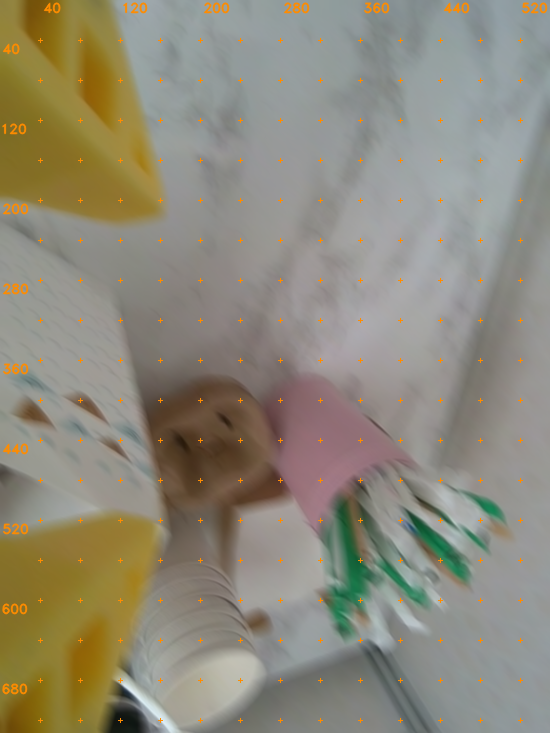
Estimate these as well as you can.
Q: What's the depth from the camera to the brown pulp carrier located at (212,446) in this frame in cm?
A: 43.2
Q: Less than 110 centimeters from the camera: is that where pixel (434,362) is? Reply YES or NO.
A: YES
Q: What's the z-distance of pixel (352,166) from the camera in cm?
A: 40.5
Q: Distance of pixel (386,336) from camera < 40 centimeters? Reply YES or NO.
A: NO
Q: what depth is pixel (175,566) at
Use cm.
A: 38.8
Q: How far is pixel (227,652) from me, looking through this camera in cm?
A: 32.7
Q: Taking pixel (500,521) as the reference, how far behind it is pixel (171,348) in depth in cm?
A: 7.9
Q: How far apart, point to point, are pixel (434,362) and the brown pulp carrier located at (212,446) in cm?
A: 29.8
